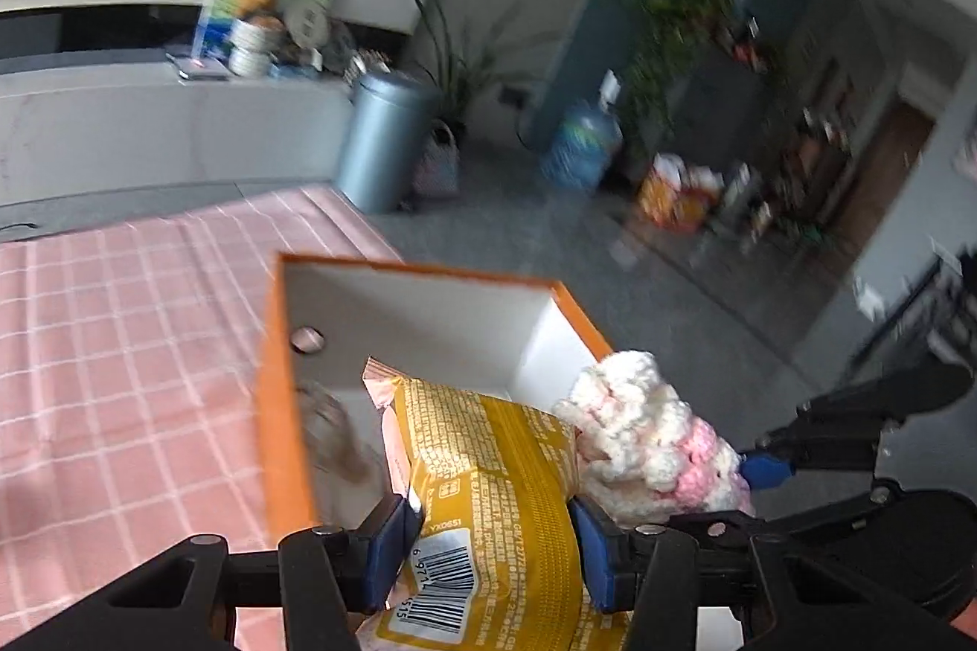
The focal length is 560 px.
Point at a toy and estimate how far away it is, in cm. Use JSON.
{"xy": [648, 443], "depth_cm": 21.1}
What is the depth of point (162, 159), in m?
1.225
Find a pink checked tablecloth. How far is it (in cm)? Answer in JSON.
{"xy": [82, 340], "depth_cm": 33.2}
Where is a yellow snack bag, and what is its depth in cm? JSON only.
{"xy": [491, 473], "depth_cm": 13.5}
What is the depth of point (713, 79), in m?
2.371
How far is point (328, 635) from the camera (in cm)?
6.7
